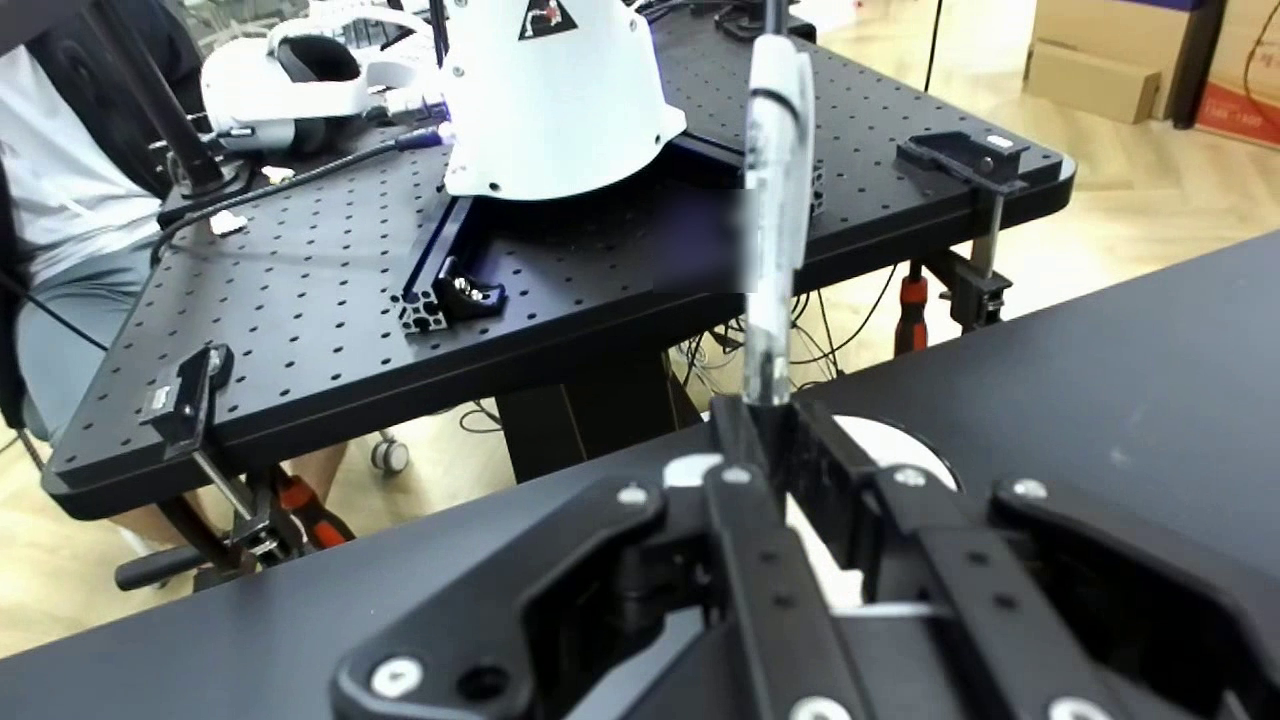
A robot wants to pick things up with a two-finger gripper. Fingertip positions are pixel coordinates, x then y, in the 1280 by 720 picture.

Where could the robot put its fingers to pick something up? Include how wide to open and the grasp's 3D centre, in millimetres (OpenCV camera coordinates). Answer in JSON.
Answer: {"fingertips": [[144, 437], [233, 403]], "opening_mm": 48, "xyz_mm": [-253, 31, 410]}

